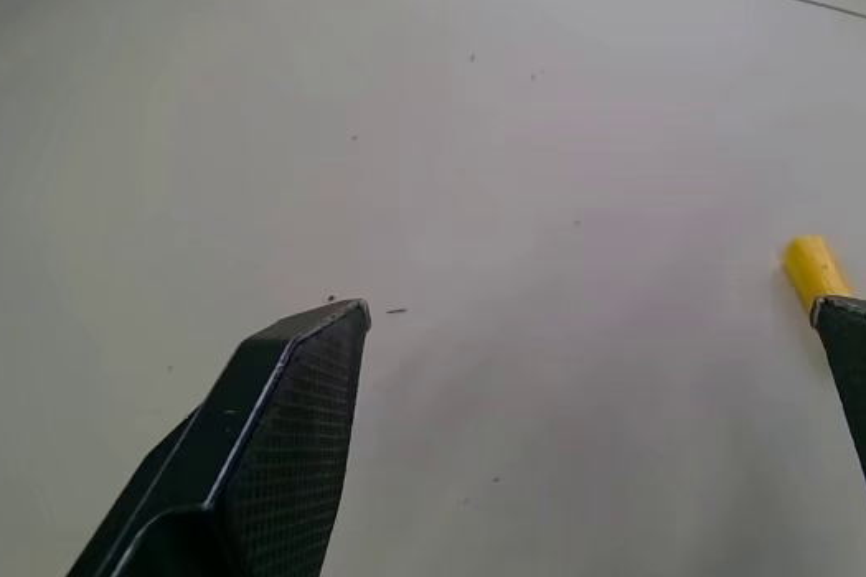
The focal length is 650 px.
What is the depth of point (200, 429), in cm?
6.3
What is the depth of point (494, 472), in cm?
13.0
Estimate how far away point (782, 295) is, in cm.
16.4
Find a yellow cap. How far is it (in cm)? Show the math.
Pixel: (810, 266)
Edges: (792, 282), (835, 261)
Apparent size = sqrt((835 - 792)^2 + (282 - 261)^2) = 48 px
Actual size: about 1.2 cm
Depth = focal length * actual size / apparent size = 650 * 1.2 / 48 = 16.2 cm
